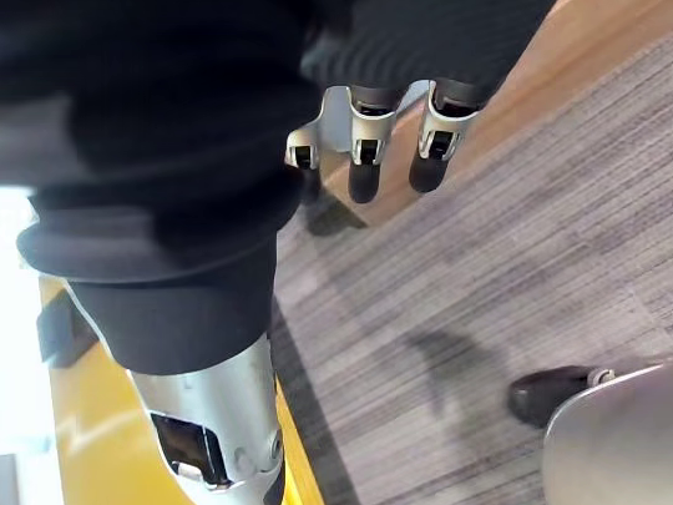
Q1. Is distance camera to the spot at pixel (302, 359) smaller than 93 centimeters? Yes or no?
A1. Yes

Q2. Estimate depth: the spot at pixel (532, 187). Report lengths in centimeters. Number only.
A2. 62.2

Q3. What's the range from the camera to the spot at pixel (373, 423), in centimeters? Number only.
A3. 62.6

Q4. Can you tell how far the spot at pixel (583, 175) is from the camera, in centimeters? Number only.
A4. 59.6

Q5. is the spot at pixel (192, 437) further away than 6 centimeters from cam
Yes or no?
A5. Yes

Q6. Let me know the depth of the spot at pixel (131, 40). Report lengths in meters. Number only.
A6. 0.041

